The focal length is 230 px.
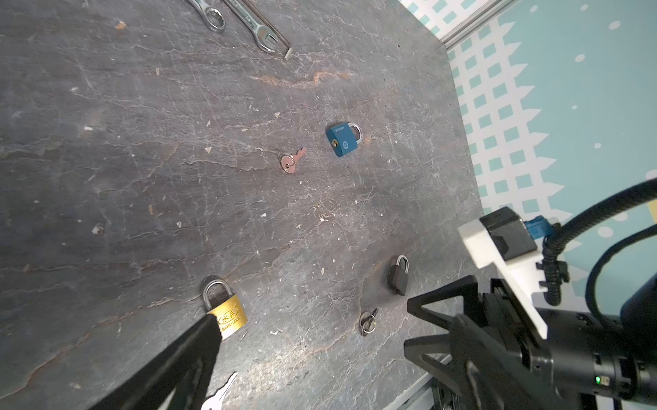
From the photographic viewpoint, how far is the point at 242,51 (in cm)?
25.6

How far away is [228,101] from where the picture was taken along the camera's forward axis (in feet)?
0.767

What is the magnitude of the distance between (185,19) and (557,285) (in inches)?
15.96

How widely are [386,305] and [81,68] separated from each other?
37.0 cm

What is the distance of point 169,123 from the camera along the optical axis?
0.197m

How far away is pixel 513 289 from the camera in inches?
7.22

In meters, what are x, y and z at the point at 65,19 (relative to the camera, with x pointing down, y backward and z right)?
(-0.123, -0.169, -0.197)

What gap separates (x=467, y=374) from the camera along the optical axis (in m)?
0.083

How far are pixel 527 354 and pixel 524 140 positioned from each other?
1.936 feet

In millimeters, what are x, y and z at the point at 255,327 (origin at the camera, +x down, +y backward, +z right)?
(108, -204, -69)

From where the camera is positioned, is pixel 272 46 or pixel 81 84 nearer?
pixel 81 84

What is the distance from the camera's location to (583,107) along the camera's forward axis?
503 millimetres

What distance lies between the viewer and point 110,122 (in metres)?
0.172

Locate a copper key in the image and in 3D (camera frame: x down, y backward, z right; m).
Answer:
[292, 161], at (-0.039, -0.264, -0.047)

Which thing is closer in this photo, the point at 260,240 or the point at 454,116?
the point at 260,240

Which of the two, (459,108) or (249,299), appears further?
(459,108)

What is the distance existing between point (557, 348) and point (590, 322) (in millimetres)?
39

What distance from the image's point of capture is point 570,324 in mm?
189

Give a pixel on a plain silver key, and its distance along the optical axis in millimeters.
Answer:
(216,397), 177 millimeters
